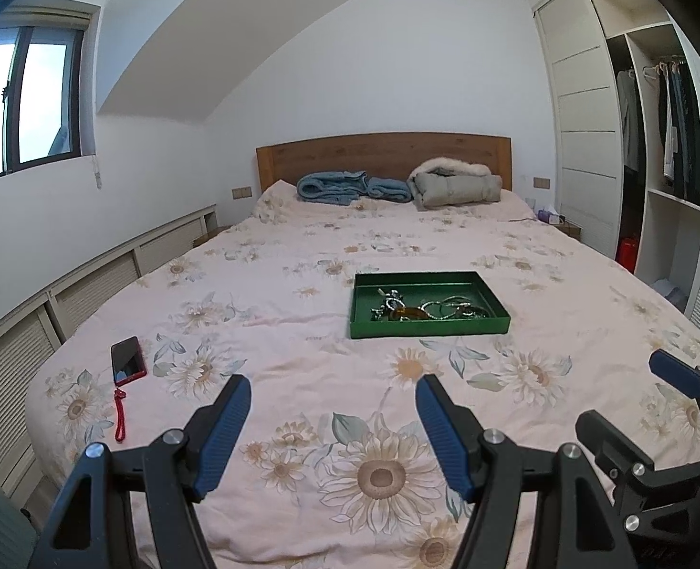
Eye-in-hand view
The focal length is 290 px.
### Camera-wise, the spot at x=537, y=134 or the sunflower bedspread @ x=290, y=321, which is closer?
The sunflower bedspread @ x=290, y=321 is closer.

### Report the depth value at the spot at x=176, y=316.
That's 632 millimeters.

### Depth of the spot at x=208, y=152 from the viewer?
Estimated at 2016 millimeters.

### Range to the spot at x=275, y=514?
233 millimeters, roughly.

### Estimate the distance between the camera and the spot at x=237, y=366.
About 463 millimeters from the camera.

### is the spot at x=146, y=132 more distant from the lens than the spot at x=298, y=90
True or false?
false

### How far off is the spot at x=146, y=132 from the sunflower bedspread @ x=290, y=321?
~1661 millimeters

